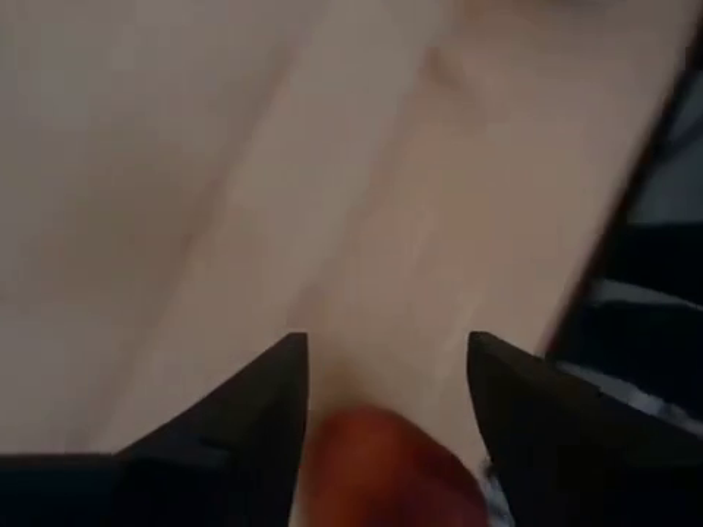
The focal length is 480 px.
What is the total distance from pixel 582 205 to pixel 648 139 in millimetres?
62

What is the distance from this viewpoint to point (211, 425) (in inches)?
2.42

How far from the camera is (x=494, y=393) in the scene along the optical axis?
8.8 centimetres

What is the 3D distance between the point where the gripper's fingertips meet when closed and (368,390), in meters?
0.119

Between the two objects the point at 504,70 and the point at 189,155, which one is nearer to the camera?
the point at 189,155

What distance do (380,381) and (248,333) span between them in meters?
0.071

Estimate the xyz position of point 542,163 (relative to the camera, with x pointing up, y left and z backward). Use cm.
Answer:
(5.1, -9.7, -24.2)

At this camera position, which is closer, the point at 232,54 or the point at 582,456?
the point at 582,456

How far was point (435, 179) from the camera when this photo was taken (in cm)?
21.3

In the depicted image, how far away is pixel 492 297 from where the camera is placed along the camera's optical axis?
0.246 m

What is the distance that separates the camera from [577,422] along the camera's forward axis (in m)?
0.063

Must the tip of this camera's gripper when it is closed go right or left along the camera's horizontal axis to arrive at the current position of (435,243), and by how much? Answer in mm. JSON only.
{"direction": "right", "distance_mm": 29}

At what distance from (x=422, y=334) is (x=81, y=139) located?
0.531 ft

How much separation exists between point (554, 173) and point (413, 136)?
3.56 inches

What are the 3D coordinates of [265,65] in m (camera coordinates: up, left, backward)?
(0.071, 0.031, -0.169)

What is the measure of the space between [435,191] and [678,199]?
167 mm

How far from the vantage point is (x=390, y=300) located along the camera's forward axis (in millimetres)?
216

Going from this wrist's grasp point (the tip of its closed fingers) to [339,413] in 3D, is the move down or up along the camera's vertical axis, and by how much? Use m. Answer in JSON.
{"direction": "down", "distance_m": 0.047}

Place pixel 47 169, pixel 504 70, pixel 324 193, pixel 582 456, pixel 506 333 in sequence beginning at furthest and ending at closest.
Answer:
pixel 506 333, pixel 504 70, pixel 324 193, pixel 47 169, pixel 582 456

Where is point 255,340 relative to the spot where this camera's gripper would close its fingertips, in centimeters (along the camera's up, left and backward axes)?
(-1.1, 4.8, -8.1)

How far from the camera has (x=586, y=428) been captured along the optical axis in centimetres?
6.2

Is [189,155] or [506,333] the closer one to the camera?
[189,155]

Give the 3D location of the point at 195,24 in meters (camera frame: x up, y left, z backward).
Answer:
(0.079, 0.052, -0.156)

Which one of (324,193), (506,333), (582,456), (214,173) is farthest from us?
(506,333)

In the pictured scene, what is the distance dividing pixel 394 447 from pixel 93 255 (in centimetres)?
12.4

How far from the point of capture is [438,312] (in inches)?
9.09

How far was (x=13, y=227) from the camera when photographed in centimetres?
14.5
